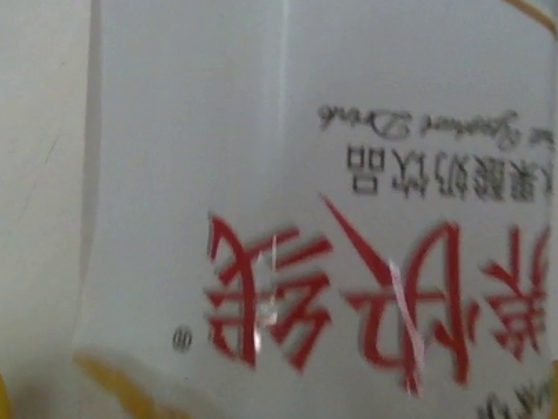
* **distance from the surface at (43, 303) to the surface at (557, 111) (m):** 0.125
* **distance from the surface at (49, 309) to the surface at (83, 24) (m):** 0.057
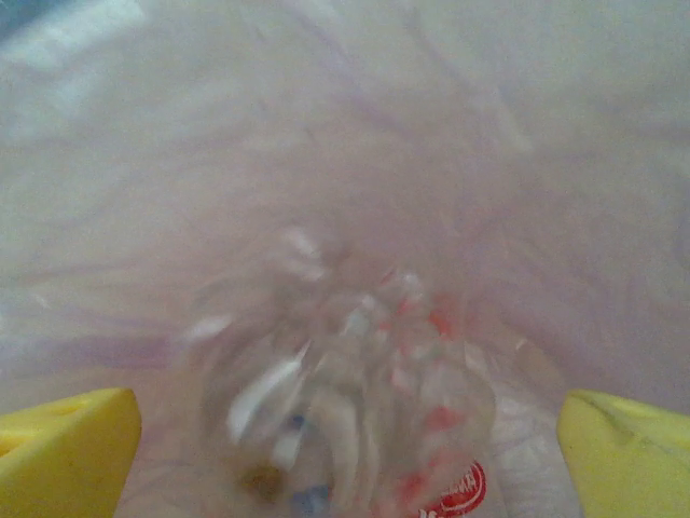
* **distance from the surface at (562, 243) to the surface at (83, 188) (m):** 0.147
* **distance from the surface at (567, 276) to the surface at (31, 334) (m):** 0.179
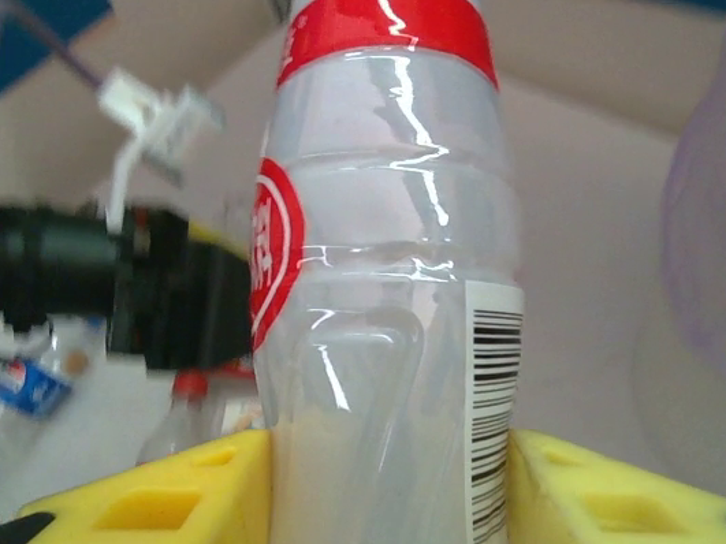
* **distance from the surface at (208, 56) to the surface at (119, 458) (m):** 0.576
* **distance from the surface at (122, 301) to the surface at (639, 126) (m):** 0.549
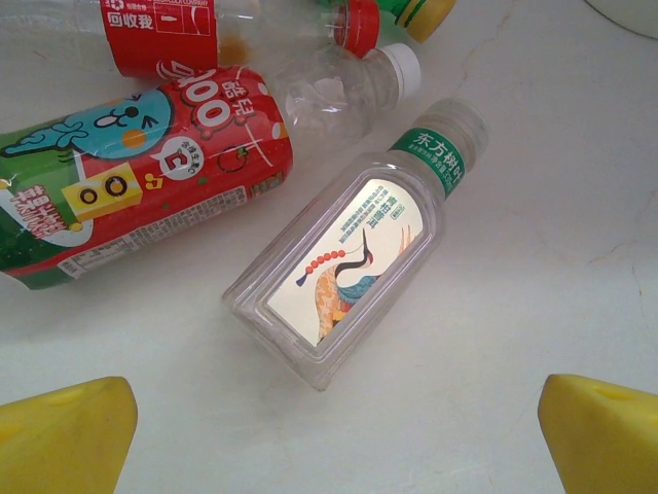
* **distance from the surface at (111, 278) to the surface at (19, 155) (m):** 0.073
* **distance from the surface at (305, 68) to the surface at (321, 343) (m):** 0.125
